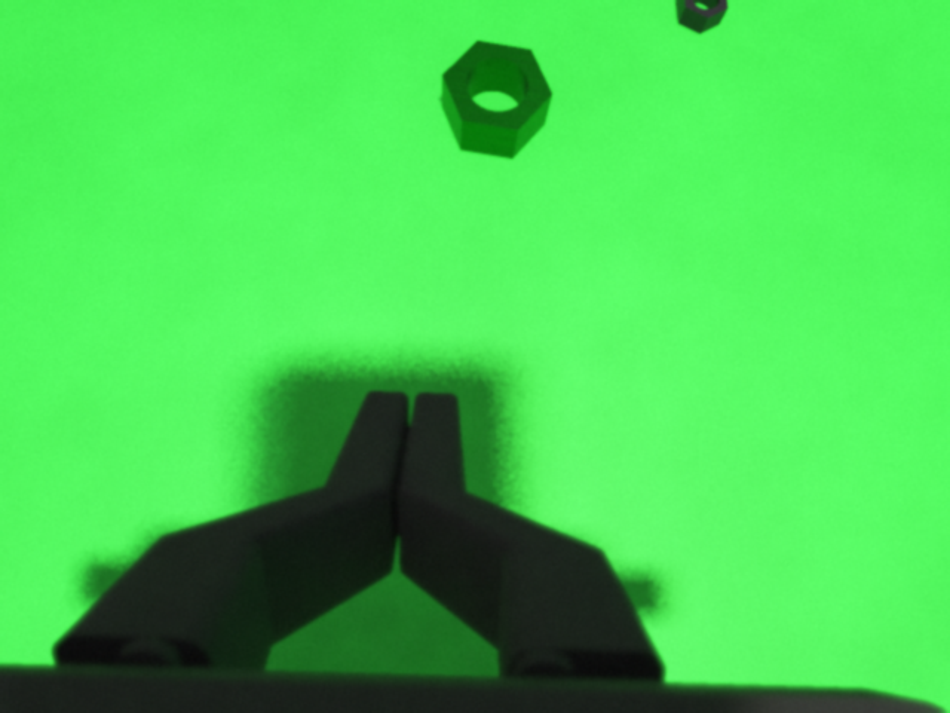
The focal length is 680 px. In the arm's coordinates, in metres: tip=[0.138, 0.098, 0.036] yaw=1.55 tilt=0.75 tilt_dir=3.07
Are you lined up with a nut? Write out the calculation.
Nut: pixel (500, 77)
Spot straight below the gripper: (419, 466)
Gap right in the picture ≈ 0.018 m
Gap up in the picture ≈ 0.106 m
Picture right, in the arm's axes = (cos(yaw), sin(yaw)) = (cos(1.55), sin(1.55)) = (0.021, 1.000)
Picture up, in the arm's axes = (-sin(yaw), cos(yaw)) = (-1.000, 0.021)
Move = gap right · picture right + gap up · picture up = 0.018 · (0.021, 1.000) + 0.106 · (-1.000, 0.021) = (-0.106, 0.020) m
New position = tip + move = (0.138, 0.098) + (-0.106, 0.020) = (0.032, 0.118) m
Length of the move = √((-0.106)² + 0.020²) = 0.108 m
Lined up (within 0.02 m)? 0.108 ≥ 0.02, so no
